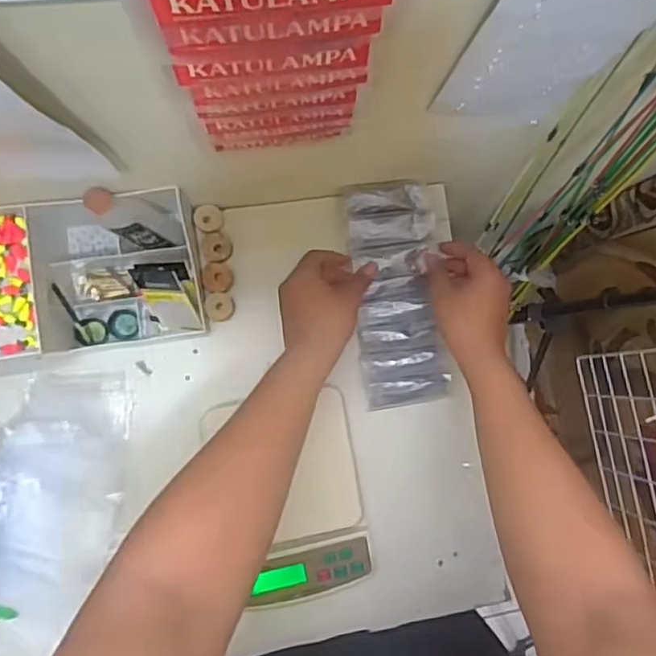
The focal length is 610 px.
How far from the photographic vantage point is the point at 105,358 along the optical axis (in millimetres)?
700

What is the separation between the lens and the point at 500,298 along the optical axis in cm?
60.9

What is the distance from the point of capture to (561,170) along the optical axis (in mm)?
537

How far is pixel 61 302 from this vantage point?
26.66 inches

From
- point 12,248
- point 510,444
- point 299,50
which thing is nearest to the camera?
point 299,50

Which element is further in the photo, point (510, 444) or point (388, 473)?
point (388, 473)

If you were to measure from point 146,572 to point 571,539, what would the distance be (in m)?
0.288

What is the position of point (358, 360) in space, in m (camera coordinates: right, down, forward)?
(0.037, 0.037, 0.705)

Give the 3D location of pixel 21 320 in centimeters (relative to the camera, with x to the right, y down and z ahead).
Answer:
(-28.6, -0.9, 61.7)

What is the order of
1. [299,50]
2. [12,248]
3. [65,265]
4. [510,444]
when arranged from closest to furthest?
[299,50], [510,444], [12,248], [65,265]

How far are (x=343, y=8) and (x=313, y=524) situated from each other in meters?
0.527

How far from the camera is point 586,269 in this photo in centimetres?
109.0

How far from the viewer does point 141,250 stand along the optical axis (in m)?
0.659

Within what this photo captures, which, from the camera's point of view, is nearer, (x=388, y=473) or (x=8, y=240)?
(x=8, y=240)

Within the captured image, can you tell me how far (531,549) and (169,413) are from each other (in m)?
0.413

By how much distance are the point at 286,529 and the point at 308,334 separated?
217mm

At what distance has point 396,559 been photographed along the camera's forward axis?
0.705 metres

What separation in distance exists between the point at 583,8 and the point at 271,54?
0.174 meters

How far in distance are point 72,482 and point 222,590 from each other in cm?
33.9

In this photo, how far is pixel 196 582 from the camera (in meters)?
0.393

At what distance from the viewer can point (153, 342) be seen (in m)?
0.705

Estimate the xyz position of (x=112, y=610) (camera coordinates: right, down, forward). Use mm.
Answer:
(-121, 162, 379)
